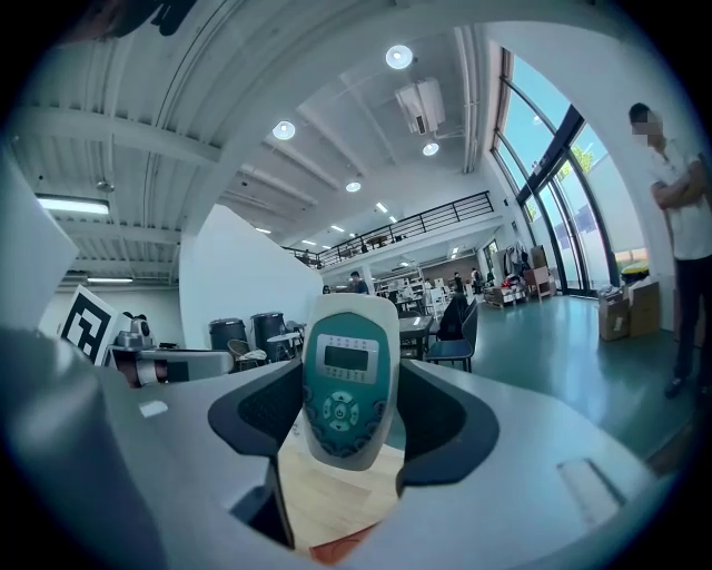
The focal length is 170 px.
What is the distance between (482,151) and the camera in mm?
3753

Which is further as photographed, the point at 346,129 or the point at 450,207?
the point at 450,207

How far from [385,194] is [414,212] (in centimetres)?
140.5

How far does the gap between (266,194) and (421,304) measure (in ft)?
24.150

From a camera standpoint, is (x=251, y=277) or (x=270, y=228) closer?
(x=251, y=277)

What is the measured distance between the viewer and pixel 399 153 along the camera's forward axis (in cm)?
525.5

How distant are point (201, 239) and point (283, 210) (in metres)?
6.096

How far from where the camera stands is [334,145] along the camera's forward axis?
4.679m

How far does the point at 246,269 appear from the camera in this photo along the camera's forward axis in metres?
3.206

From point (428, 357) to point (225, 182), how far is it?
96.58 inches

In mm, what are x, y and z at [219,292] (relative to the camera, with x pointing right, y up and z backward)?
(-2325, -181, -2495)

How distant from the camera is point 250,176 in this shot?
5.243 meters

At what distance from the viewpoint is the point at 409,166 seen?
18.824ft

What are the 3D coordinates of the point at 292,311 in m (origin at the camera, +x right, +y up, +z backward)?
(-1.604, -0.766, -4.237)

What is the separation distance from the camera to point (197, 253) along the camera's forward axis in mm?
2106

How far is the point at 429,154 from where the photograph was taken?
4.213m

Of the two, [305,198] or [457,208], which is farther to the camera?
[305,198]
